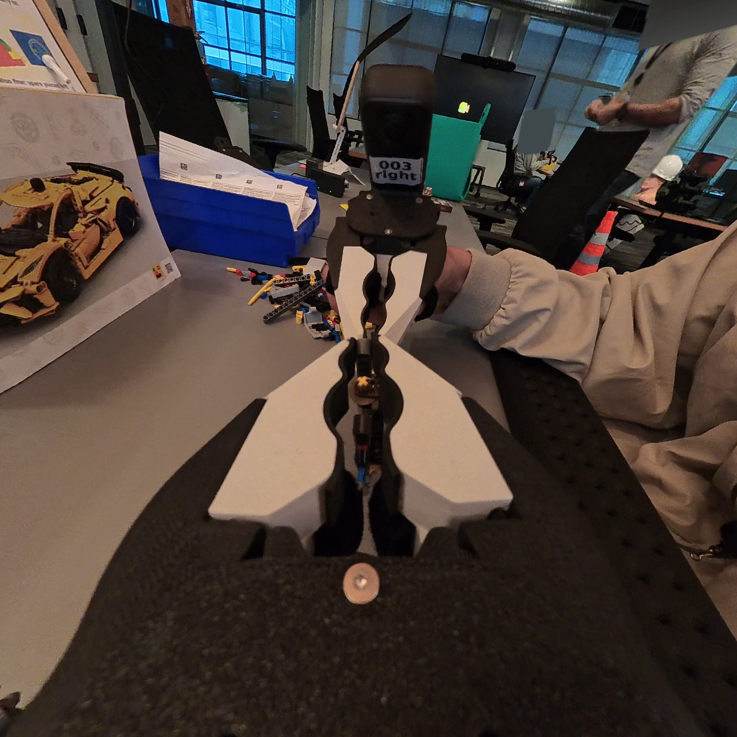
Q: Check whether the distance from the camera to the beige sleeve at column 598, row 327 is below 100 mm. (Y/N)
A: N.
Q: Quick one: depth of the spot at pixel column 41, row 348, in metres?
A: 0.271 m.
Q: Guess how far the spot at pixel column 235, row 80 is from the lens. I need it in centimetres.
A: 489.1 cm.
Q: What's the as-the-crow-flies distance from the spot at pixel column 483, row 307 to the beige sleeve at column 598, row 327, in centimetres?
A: 13.1 cm.
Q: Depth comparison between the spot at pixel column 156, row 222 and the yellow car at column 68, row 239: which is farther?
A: The spot at pixel column 156, row 222.
